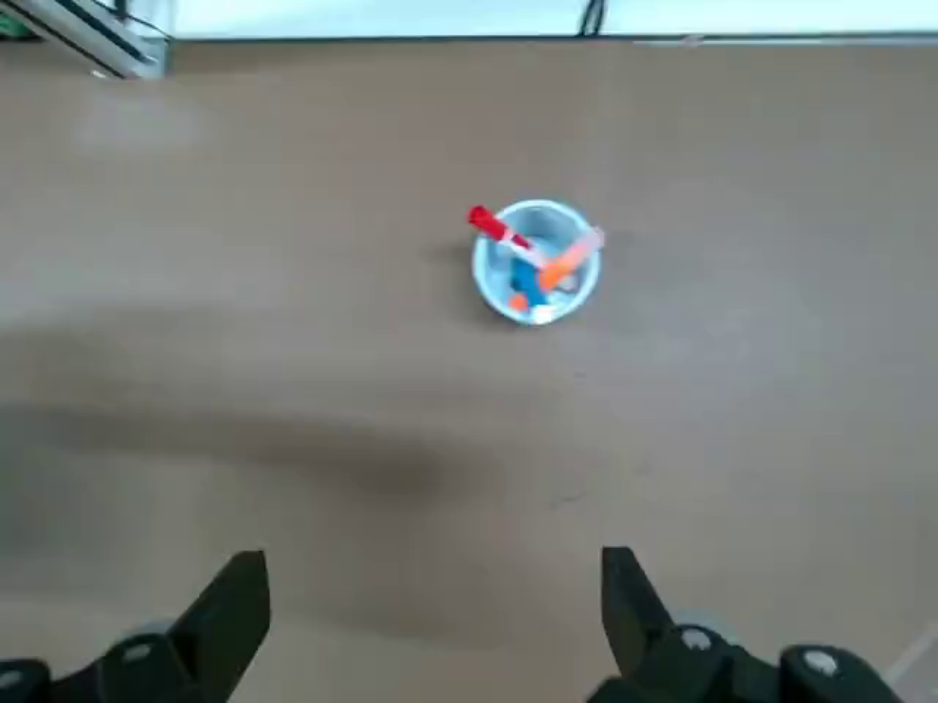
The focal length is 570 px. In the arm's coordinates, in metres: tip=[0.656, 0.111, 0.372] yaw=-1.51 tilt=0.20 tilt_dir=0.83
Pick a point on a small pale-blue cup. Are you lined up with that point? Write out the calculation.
Small pale-blue cup: at (496, 279)
Going straight down, the gripper lands at: (519, 424)
Gap right in the picture ≈ -0.014 m
Gap up in the picture ≈ 0.121 m
Picture right, in the arm's axes = (cos(yaw), sin(yaw)) = (cos(-1.51), sin(-1.51)) = (0.061, -0.998)
Picture up, in the arm's axes = (-sin(yaw), cos(yaw)) = (0.998, 0.061)
Move = gap right × picture right + gap up × picture up = -0.014 × (0.061, -0.998) + 0.121 × (0.998, 0.061) = (0.120, 0.021) m
Target = tip + move = (0.656, 0.111) + (0.120, 0.021) = (0.776, 0.132) m
Distance to move = √(0.120² + 0.021²) = 0.122 m
Lined up (within 0.02 m)? 0.122 ≥ 0.02, so no
